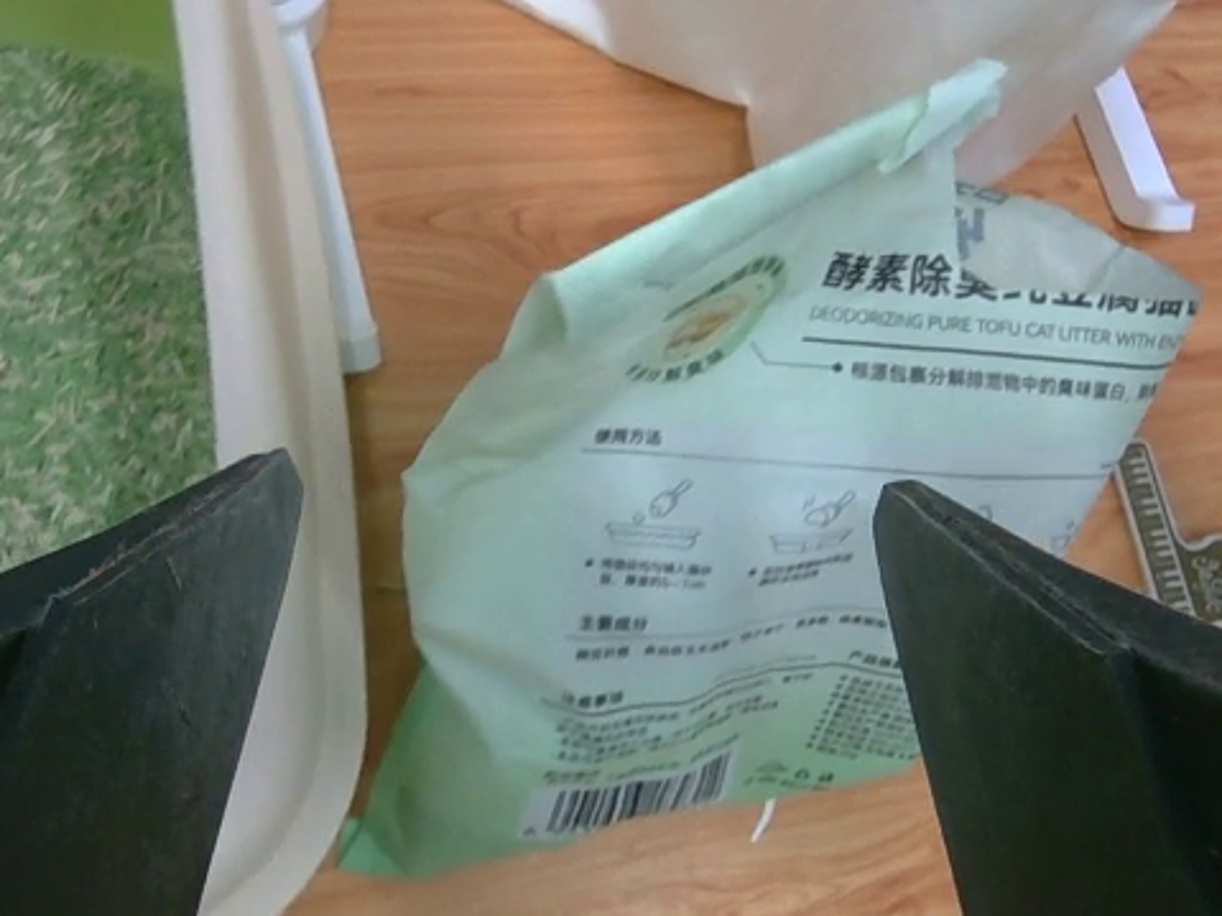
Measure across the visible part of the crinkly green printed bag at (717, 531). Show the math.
Physical size: about 25.2 cm
Edge pixels: (482, 858), (963, 190)
Size in pixels = sqrt((963 - 482)^2 + (858 - 190)^2) = 823 px
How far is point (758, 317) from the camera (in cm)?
27.2
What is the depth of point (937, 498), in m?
0.133
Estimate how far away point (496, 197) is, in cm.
45.3
